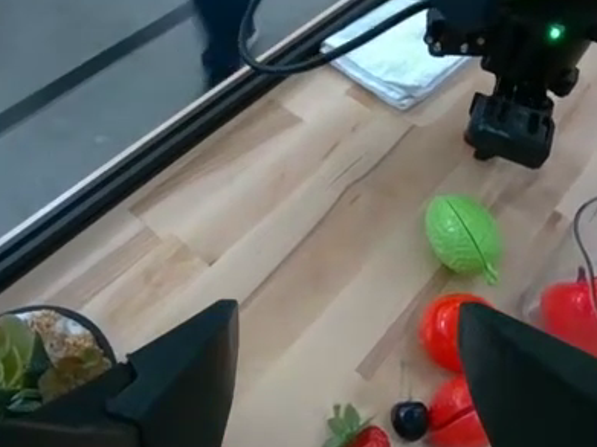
<question>Taking the dark cherry near (411, 414) as the reference point, is the split red fruit near (570, 321) to the right or to the left in the picture?
A. left B. right</question>
<answer>B</answer>
<question>For reaching the small strawberry near (356, 444), does the tomato near (442, 316) go up or down in the picture?
A. up B. down</question>
<answer>B</answer>
<question>If the robot picked up the tomato near (442, 316), would it need to carry it left or right to reach the split red fruit near (570, 321)?
A. left B. right</question>
<answer>B</answer>
<question>When the split red fruit near (570, 321) is moved to the green lime-like fruit near (461, 228), does it go right or left in the photo?
A. right B. left</question>
<answer>B</answer>
<question>If the green lime-like fruit near (461, 228) were picked up and set down at the small strawberry near (356, 444), which way would it have moved across the image: left or right?
A. right B. left</question>
<answer>B</answer>
<question>In image coordinates, must the tomato near (442, 316) move up or down to reach the green lime-like fruit near (461, 228)?
A. up B. down</question>
<answer>A</answer>
<question>Is the small strawberry near (356, 444) located up or down from the split red fruit near (570, 321), as seen in the picture?
A. down B. up</question>
<answer>A</answer>
